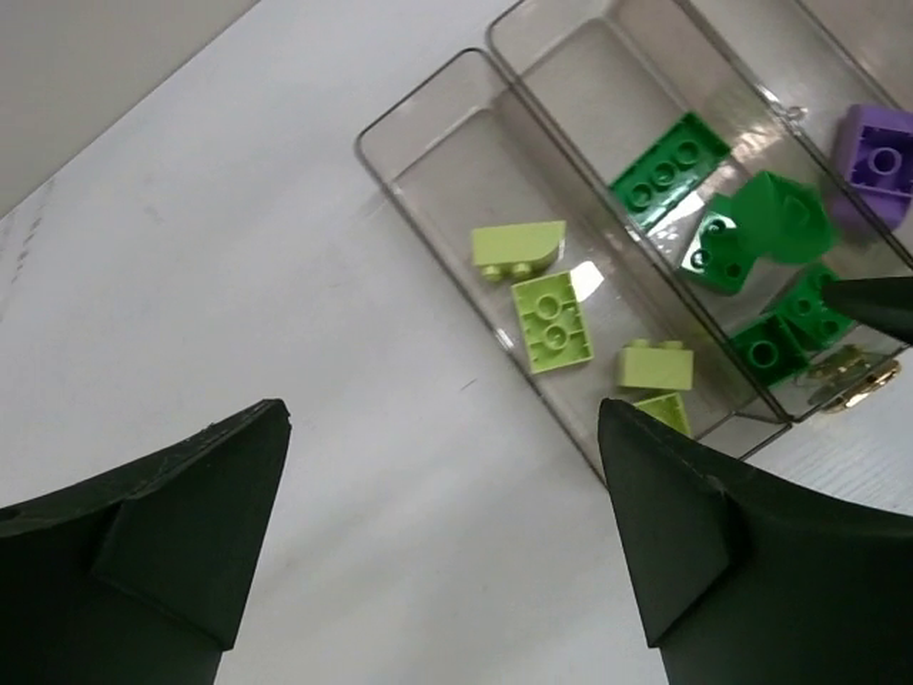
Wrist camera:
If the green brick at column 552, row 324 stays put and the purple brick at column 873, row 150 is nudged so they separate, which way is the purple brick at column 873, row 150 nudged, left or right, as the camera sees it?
right
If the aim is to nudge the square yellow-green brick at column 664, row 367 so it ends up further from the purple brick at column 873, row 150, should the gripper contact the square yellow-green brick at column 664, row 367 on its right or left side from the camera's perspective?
right
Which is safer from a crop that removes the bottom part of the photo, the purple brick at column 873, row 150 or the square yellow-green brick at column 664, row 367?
the purple brick
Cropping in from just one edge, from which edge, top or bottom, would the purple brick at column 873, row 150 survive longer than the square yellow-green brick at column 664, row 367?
bottom
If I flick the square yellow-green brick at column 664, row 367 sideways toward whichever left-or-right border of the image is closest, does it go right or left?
right
